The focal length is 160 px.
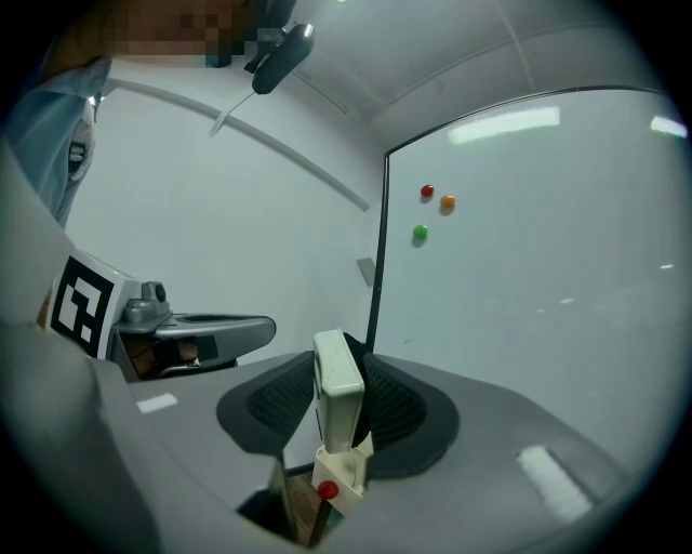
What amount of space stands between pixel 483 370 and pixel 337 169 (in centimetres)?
137.2

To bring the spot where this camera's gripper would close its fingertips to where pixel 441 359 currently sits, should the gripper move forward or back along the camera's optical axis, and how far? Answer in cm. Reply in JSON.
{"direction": "forward", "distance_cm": 9.9}

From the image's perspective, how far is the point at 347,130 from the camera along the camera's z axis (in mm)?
1266

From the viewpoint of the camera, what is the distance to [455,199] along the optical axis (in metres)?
0.258

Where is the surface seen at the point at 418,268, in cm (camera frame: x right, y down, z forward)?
(13.3, -1.0, 28.0)

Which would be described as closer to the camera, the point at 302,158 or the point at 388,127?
the point at 302,158

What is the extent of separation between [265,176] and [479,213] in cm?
104.6

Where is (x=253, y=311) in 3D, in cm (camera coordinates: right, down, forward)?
(-44.3, 17.8, 72.0)

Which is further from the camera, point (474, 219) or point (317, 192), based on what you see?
point (317, 192)

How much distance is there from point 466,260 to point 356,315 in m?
0.972

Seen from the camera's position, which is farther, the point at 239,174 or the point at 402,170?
the point at 239,174

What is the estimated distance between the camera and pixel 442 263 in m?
0.250

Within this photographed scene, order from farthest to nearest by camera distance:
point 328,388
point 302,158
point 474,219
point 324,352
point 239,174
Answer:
point 302,158, point 239,174, point 474,219, point 324,352, point 328,388

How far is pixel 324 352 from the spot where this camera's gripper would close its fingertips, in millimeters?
7

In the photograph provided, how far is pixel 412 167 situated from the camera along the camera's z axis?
0.359 metres

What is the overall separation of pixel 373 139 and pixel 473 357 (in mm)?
2069

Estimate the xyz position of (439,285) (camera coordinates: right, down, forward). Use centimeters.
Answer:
(15.3, 1.8, 24.4)

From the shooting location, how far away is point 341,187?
1177mm

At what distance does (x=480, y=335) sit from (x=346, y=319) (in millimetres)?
938

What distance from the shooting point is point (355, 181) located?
48.66 inches

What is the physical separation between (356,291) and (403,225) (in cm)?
86.2

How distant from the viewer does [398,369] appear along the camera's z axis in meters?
0.077

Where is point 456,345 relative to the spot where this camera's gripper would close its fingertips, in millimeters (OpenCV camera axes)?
(167, 49, 90)

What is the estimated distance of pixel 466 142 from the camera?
25.8 centimetres

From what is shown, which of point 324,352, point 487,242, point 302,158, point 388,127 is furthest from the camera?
point 388,127

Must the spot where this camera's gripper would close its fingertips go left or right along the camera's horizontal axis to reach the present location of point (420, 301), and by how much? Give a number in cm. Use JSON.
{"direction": "right", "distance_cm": 13.4}

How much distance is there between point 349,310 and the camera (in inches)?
43.39
